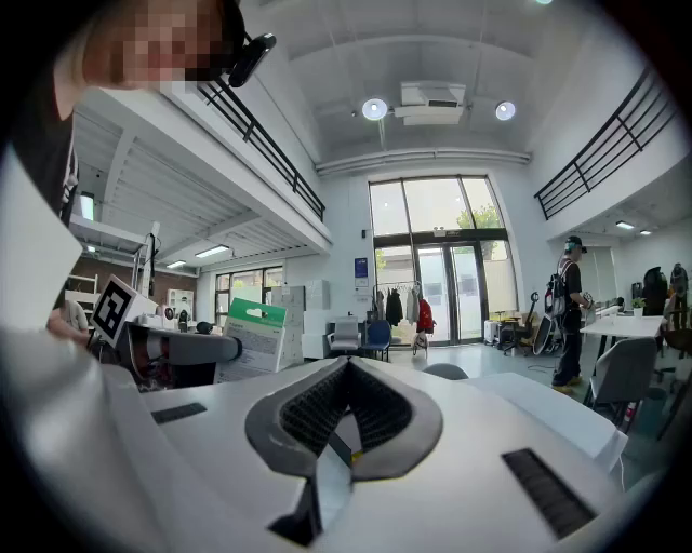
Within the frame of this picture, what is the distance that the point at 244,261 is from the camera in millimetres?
4443

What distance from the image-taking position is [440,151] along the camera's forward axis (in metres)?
3.313

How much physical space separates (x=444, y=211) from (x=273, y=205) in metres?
4.059

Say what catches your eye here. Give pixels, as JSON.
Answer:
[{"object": "person", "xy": [568, 308]}, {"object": "bandage box", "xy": [256, 336]}]

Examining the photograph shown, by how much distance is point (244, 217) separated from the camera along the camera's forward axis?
2280mm

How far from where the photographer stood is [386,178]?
13.869ft

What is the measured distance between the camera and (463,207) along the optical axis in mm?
3651

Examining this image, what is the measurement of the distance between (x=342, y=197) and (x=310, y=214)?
1.660m

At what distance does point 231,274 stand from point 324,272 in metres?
3.597

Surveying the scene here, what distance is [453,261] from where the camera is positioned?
3.561 metres

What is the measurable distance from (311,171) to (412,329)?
478.9cm

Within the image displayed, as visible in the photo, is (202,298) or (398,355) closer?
(398,355)

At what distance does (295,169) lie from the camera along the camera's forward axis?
2.908 m

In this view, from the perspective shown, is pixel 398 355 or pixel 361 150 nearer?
pixel 398 355

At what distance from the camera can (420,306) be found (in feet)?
10.336

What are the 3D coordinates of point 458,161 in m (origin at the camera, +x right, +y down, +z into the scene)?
(3.078, -3.262, 3.451)

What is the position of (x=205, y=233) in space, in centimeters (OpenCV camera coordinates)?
(-278.8, -87.1, 253.6)

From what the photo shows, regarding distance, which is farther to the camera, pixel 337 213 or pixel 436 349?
pixel 337 213
